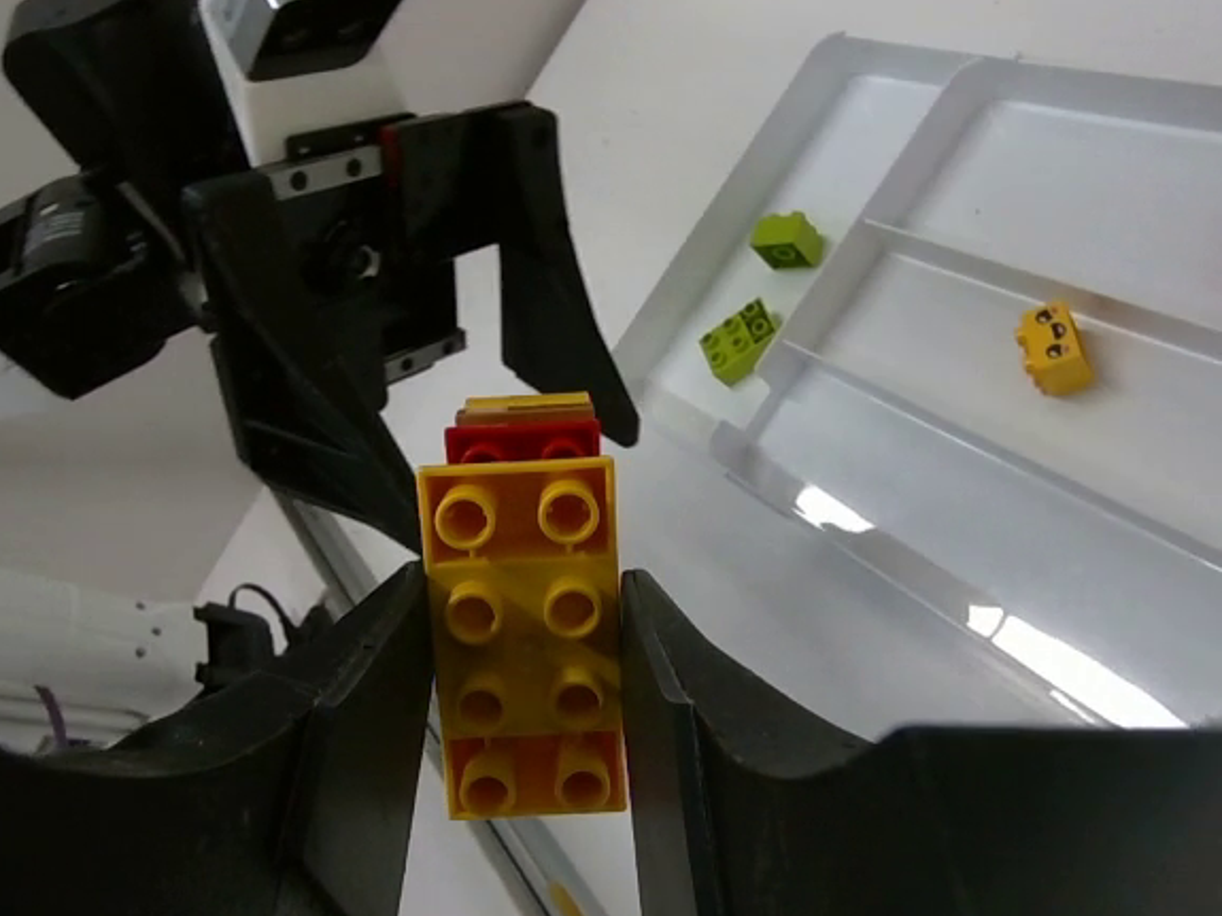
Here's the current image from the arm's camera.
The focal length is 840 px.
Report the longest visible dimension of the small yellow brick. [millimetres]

approx. 44mm

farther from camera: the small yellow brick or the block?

the small yellow brick

